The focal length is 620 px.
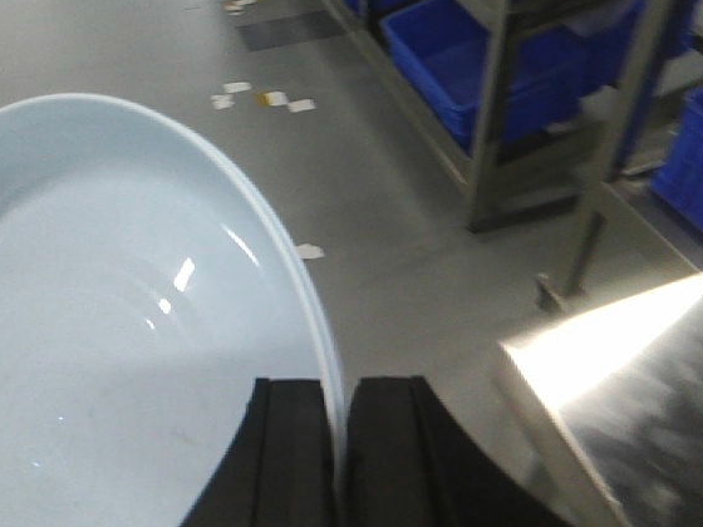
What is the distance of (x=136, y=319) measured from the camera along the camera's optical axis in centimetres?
16.3

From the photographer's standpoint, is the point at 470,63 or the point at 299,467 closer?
the point at 299,467

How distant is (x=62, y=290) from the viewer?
0.564ft

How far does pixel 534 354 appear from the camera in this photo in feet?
1.346

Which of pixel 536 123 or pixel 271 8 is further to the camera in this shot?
pixel 271 8

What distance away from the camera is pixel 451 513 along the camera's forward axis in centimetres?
7.6

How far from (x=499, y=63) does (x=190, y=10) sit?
1584 millimetres

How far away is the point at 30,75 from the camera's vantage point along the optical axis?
6.780 ft

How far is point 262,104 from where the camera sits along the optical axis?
1.919m

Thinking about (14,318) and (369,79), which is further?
(369,79)

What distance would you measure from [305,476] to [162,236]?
9.4 cm

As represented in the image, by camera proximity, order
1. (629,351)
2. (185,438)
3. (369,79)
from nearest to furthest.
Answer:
(185,438) < (629,351) < (369,79)

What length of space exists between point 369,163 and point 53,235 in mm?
1559

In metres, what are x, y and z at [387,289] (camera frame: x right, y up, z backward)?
(0.081, -0.059, -1.416)

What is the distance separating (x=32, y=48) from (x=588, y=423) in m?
2.379

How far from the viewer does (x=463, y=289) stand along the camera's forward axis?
4.599 feet

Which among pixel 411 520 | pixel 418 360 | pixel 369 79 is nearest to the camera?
pixel 411 520

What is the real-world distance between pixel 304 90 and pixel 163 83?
1.548 feet

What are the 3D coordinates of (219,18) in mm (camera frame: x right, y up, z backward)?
(-494, 918, -2307)

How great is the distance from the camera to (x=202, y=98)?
1.951 metres

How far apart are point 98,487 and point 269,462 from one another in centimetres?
9.2

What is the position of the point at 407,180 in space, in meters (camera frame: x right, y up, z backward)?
(0.149, 0.223, -1.654)

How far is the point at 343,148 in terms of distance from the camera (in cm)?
174.9
